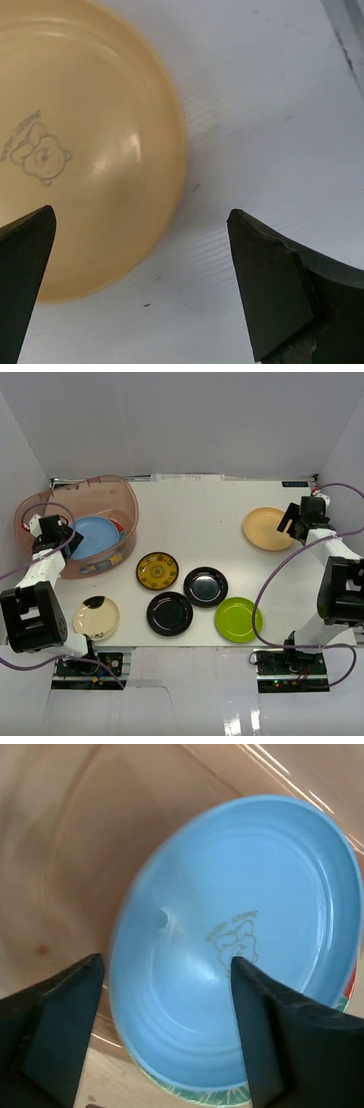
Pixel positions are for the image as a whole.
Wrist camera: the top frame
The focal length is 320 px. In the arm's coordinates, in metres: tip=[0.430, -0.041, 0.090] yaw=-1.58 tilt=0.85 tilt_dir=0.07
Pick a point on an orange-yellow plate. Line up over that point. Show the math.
Orange-yellow plate: pixel (39, 135)
Going straight down, the gripper lands at: (154, 201)
Offset right in the image ≈ -0.082 m
Offset up in the image ≈ 0.044 m
Image right, in the arm's axes = (cos(yaw), sin(yaw)) = (cos(-1.58), sin(-1.58)) = (-0.009, -1.000)
Image up, in the arm's axes = (-sin(yaw), cos(yaw)) = (1.000, -0.009)
Move = offset right * image right + offset up * image up = -0.082 * (-0.009, -1.000) + 0.044 * (1.000, -0.009) = (0.045, 0.082) m
Goal = tip + move = (0.430, -0.041) + (0.045, 0.082) = (0.475, 0.041) m
Distance to move = sqrt(0.045^2 + 0.082^2) = 0.094 m
Lined up already (within 0.02 m)? 0.094 >= 0.02, so no
